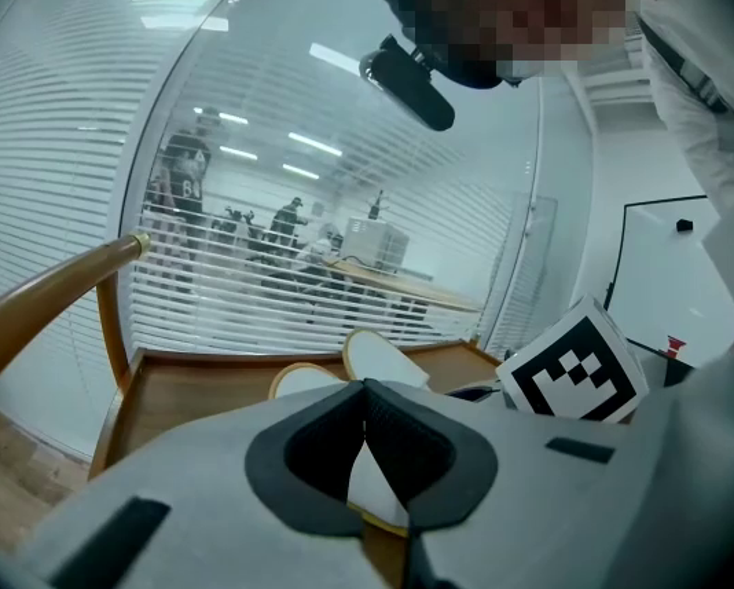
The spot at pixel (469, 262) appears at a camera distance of 24.1 inches.
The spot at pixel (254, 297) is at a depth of 15.0 inches.
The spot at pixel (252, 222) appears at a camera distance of 13.5 inches.
